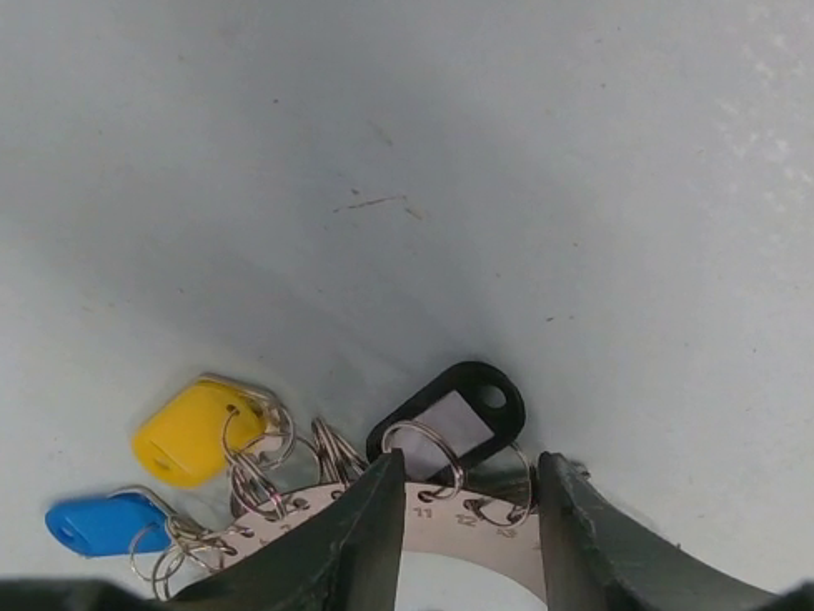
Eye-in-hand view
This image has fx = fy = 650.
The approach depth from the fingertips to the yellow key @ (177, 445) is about 18 millimeters.
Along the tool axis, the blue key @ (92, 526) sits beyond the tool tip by 16 millimeters.
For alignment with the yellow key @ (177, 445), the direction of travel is left.
